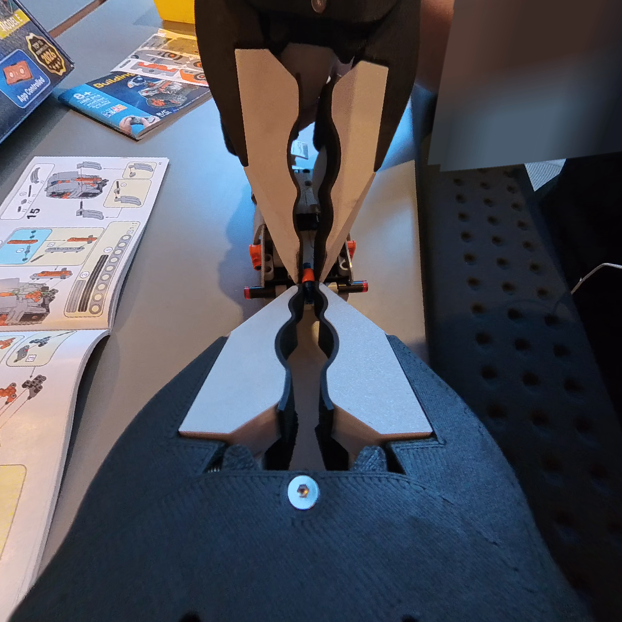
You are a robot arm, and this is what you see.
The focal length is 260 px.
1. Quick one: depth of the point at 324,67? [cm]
Close to 12.9 centimeters.
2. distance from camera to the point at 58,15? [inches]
Close to 15.7 inches.
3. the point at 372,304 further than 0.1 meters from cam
Yes
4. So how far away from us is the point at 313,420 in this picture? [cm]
Looks like 15.8 centimeters.
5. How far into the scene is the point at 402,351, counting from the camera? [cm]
Around 8.9 centimeters.
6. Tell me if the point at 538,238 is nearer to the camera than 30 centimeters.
Yes
